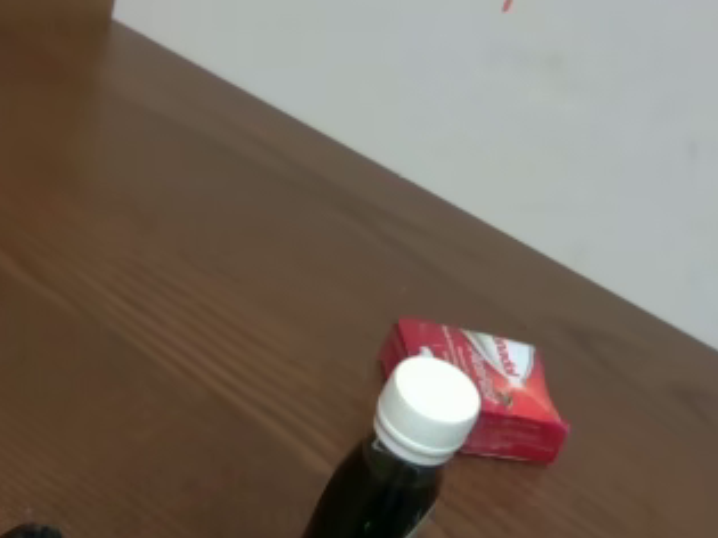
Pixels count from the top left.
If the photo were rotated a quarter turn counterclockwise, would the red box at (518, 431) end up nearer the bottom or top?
top
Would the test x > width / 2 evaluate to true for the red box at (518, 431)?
yes
